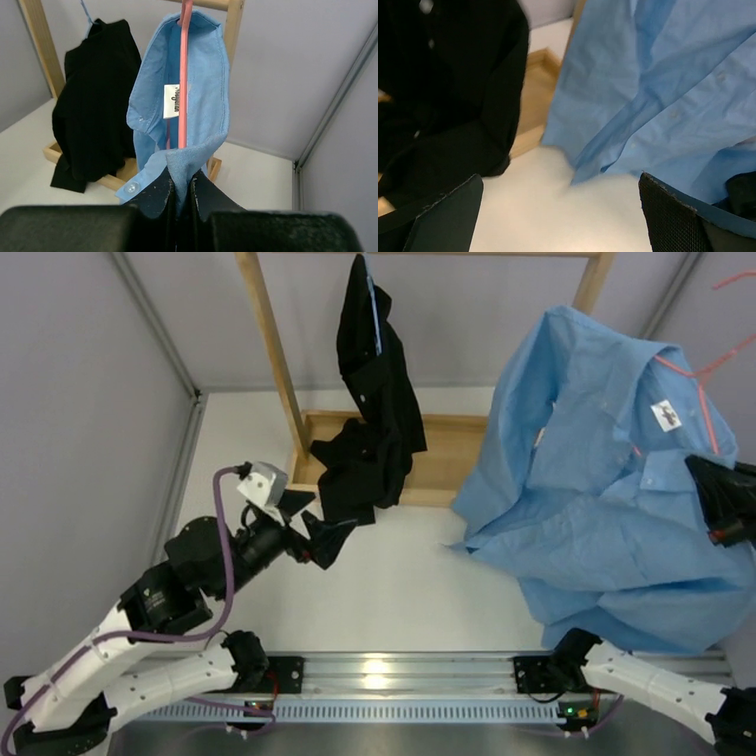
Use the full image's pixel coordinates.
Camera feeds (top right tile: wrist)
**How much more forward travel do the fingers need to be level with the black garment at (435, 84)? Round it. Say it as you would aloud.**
thirty-two centimetres

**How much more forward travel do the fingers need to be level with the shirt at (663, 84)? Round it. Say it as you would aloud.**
twenty-six centimetres

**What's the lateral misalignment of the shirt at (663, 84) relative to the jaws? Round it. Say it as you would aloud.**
right: sixteen centimetres

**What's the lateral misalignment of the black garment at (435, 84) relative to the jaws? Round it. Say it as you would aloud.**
left: twenty-three centimetres

